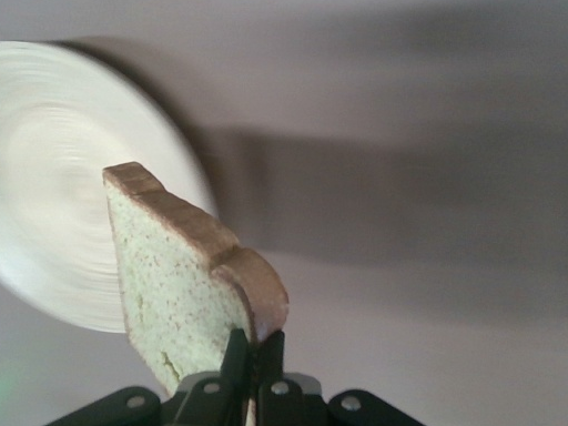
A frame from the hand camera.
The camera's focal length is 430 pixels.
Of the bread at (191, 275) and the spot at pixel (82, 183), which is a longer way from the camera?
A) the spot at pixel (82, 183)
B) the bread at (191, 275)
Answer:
A
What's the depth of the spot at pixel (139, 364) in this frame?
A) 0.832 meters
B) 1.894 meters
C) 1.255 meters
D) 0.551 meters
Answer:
D
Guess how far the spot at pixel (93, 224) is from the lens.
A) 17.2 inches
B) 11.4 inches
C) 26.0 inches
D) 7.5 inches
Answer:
A
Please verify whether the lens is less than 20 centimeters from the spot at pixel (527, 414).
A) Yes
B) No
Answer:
B
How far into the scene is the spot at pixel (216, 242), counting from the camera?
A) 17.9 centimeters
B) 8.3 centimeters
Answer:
A
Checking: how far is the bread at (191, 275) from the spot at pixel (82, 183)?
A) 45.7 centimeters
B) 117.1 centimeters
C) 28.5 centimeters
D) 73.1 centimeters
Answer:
C
